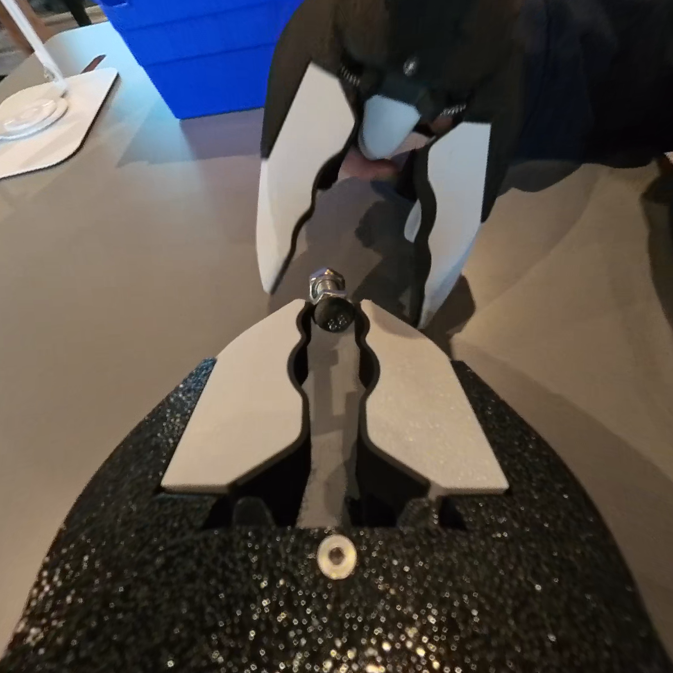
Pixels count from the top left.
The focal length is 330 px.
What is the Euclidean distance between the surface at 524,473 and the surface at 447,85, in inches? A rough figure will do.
About 6 inches.

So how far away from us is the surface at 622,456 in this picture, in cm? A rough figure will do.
Close to 14 centimetres.

